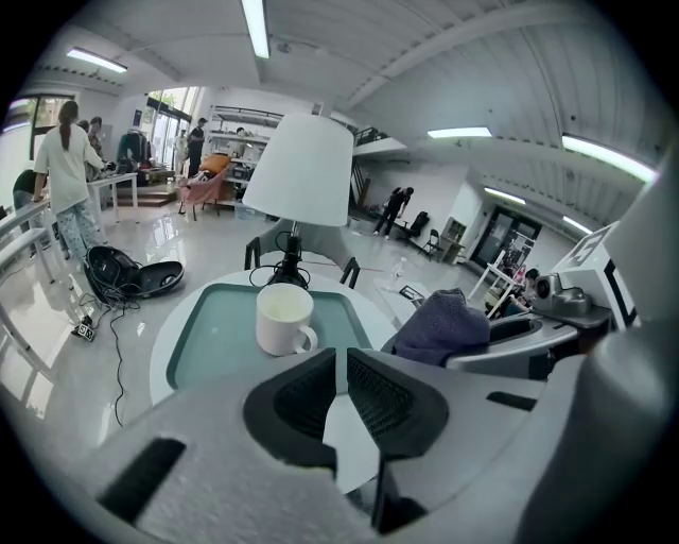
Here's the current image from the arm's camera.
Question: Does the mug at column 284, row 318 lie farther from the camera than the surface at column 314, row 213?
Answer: No.

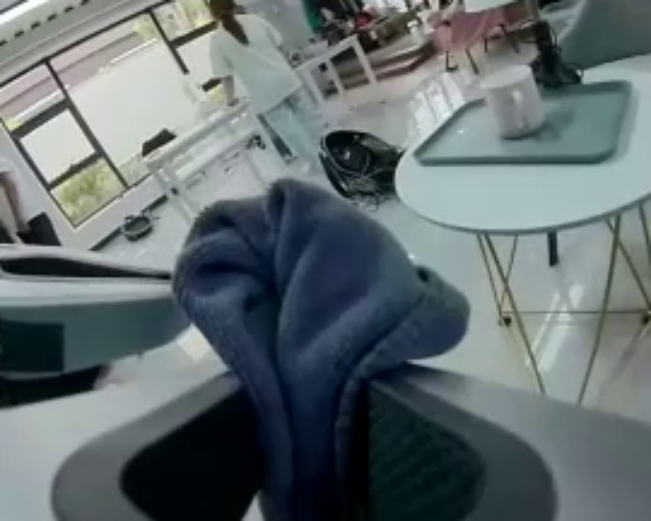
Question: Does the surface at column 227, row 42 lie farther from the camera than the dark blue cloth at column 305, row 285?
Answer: Yes.

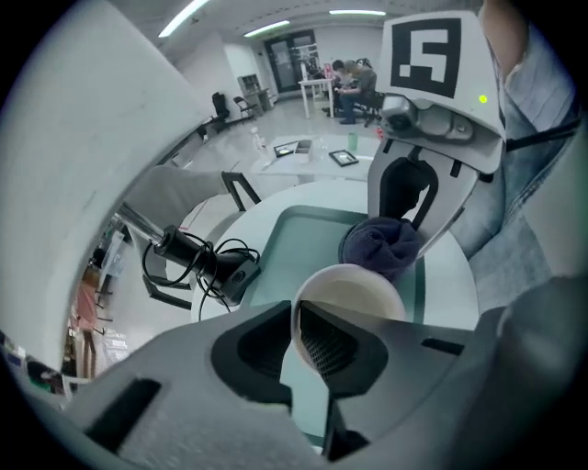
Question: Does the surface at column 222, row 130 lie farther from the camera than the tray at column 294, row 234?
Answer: Yes.

